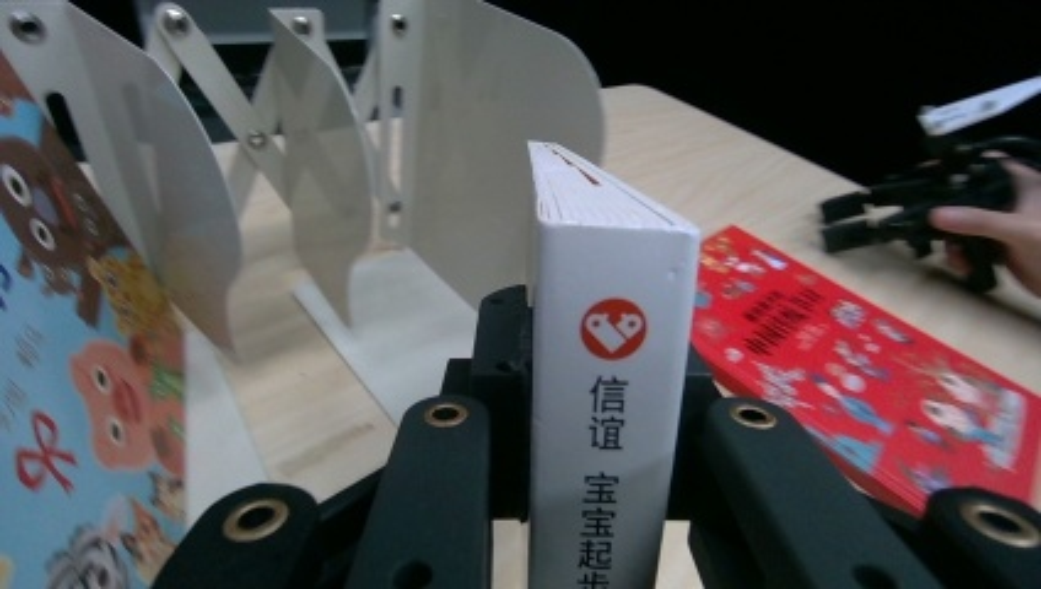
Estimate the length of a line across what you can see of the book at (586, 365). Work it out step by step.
Physical span ≈ 1.8 cm
Endpoints: (534, 365), (683, 365)
Apparent span = 683 - 534 = 149 px
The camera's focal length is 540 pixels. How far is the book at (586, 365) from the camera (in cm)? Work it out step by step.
Distance = focal length * physical span / apparent span = 540 * 1.8 / 149 = 6.5 cm
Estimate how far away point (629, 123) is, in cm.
64.8
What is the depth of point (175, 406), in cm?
23.3
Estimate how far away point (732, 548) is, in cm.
6.6
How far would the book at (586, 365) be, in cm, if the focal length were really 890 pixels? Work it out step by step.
Distance = focal length * physical span / apparent span = 890 * 1.8 / 149 = 10.8 cm
